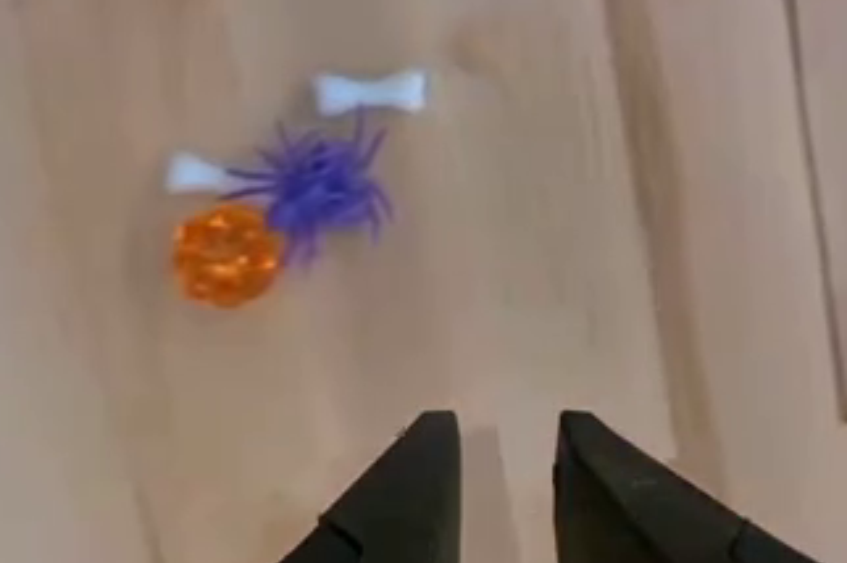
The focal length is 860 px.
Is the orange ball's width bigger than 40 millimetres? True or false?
false

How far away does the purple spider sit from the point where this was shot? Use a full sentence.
The scene depth at the purple spider is 195 millimetres.

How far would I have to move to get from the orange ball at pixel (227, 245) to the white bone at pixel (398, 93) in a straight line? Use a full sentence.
The distance of the orange ball at pixel (227, 245) from the white bone at pixel (398, 93) is about 52 millimetres.

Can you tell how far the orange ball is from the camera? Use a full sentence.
The photo places the orange ball at a depth of 191 millimetres.

